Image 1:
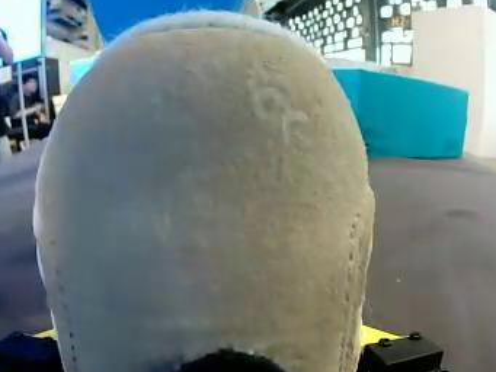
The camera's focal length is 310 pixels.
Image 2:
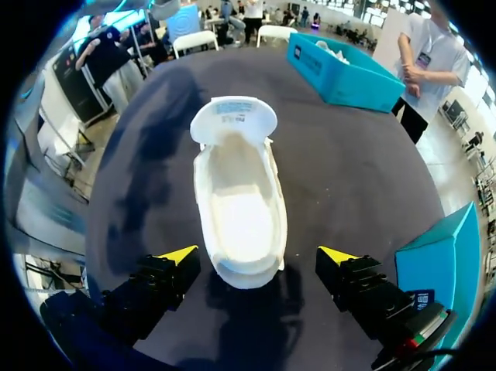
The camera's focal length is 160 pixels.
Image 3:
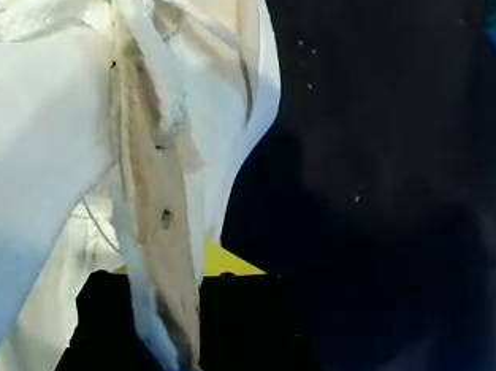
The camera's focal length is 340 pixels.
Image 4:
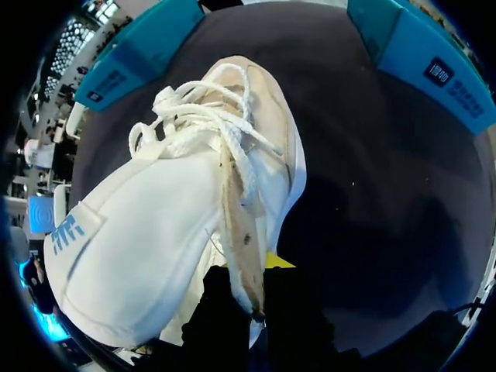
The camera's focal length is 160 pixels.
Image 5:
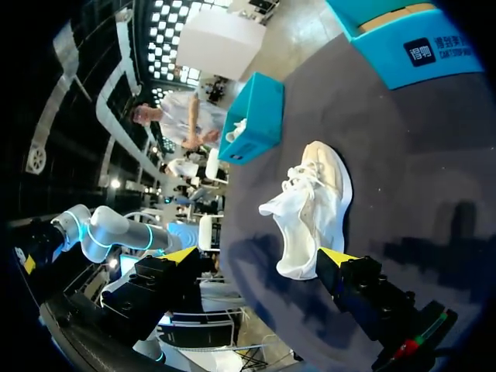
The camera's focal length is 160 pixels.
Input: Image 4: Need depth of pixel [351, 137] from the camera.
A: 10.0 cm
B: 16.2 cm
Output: B
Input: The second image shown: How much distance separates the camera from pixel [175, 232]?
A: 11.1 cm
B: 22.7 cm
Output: B
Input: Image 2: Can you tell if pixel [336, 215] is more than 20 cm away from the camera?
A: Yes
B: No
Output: A
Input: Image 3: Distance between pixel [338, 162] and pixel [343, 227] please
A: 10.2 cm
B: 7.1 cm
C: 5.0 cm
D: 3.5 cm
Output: C
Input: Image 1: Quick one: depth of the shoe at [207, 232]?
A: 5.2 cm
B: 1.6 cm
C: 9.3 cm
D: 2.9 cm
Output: A
